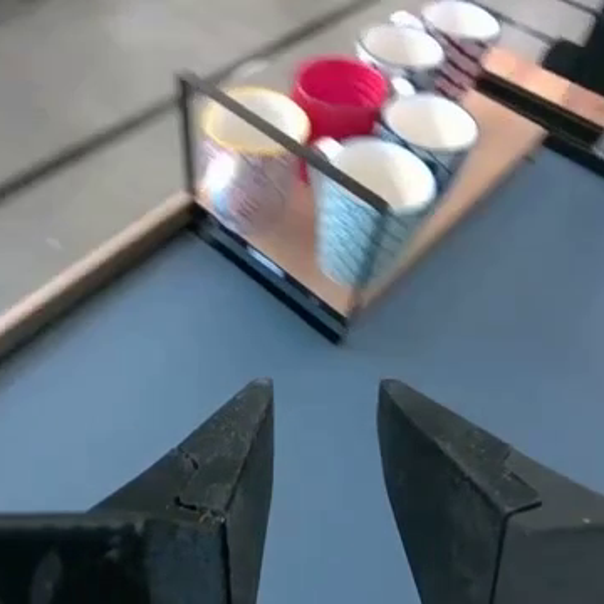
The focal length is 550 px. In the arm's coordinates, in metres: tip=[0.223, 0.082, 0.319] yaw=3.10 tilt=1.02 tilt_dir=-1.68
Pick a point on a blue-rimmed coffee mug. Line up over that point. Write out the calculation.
Blue-rimmed coffee mug: at (425, 123)
Going straight down, the gripper lands: below the image
Offset right in the image ≈ 0.133 m
Offset up in the image ≈ 0.363 m
Image right, in the arm's axes = (cos(yaw), sin(yaw)) = (cos(3.10), sin(3.10)) = (-0.999, 0.042)
Image up, in the arm's axes = (-sin(yaw), cos(yaw)) = (-0.042, -0.999)
Move = offset right × image right + offset up × image up = 0.133 × (-0.999, 0.042) + 0.363 × (-0.042, -0.999) = (-0.148, -0.357) m
Target = tip + move = (0.223, 0.082) + (-0.148, -0.357) = (0.075, -0.275) m
Length of the move = √((-0.148)² + (-0.357)²) = 0.386 m
Lined up already (within 0.02 m)? 0.386 ≥ 0.02, so no
